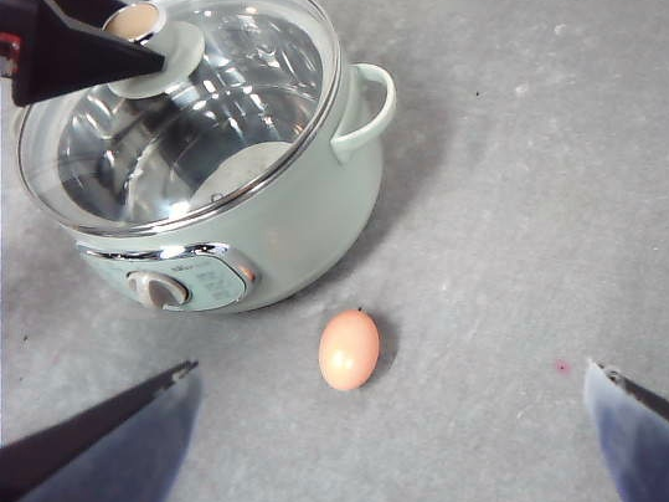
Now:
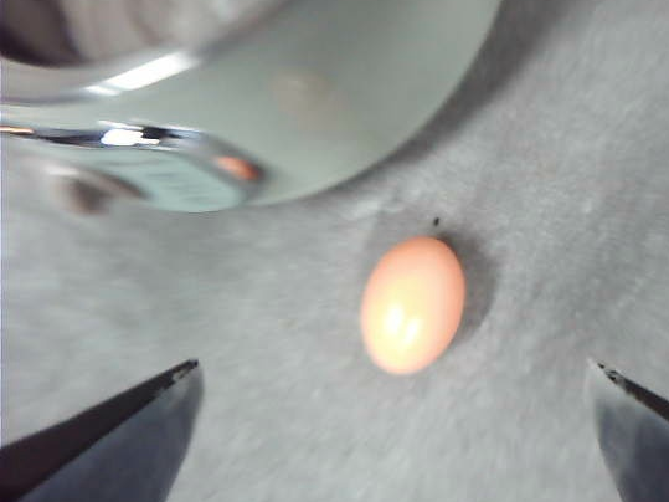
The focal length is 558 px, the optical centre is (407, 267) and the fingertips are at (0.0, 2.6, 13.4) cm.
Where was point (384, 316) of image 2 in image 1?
[331, 358]
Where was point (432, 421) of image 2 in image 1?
[370, 426]
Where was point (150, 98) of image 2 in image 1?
[198, 229]
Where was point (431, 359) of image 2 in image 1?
[364, 382]
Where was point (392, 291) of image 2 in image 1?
[336, 341]
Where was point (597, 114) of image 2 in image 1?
[441, 240]
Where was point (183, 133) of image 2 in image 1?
[220, 247]
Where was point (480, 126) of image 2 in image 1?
[378, 255]
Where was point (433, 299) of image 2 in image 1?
[360, 339]
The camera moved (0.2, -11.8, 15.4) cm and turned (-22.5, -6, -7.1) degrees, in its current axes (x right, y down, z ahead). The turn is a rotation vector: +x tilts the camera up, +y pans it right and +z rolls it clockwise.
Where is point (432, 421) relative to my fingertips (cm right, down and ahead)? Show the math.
Same point in image 1: (370, 426)
Lens distortion: small
Corrected for the turn = (370, 426) rotated by (22.5, 6, 7.1) degrees = (424, 201)
Parallax in y = 201 - 421 = -220 px
Pixels from centre = 201 - 267 = -66 px
Depth = (focal length × move down - pixels from centre × move ahead) / parallax = (558 × (-11.8) - (-66) × 15.4) / (-220) = (-6584.4 - (-1016.4)) / (-220) = -5568 / (-220) = 25.3 cm
Right of the camera = (x - centre x) × depth / focal length = (432 - 407) × 25.3 / 558 = 1.1 cm
Down from the camera = (y - centre y) × depth / focal length = (421 - 267) × 25.3 / 558 = 7.0 cm
Offset = (right, down, depth) - fingertips = (1.1, 7.0, 25.3) - (0.0, 2.6, 13.4) = (1.1, 4.4, 11.9) cm
Between the fingers? no
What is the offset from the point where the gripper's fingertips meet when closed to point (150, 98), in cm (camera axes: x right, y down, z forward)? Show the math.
Same point in image 1: (198, 229)
Lens distortion: small
Corrected for the turn = (198, 229) rotated by (22.5, 6, 7.1) degrees = (263, -30)
Parallax in y = -30 - 98 = -128 px
Pixels from centre = -30 - 267 = -297 px
Depth = (focal length × move down - pixels from centre × move ahead) / parallax = (558 × (-11.8) - (-297) × 15.4) / (-128) = (-6584.4 - (-4573.8)) / (-128) = -2010.6 / (-128) = 15.7 cm
Right of the camera = (x - centre x) × depth / focal length = (150 - 407) × 15.7 / 558 = -7.2 cm
Down from the camera = (y - centre y) × depth / focal length = (98 - 267) × 15.7 / 558 = -4.8 cm
Offset = (right, down, depth) - fingertips = (-7.2, -4.8, 15.7) - (0.0, 2.6, 13.4) = (-7.2, -7.4, 2.3) cm
Between the fingers? no
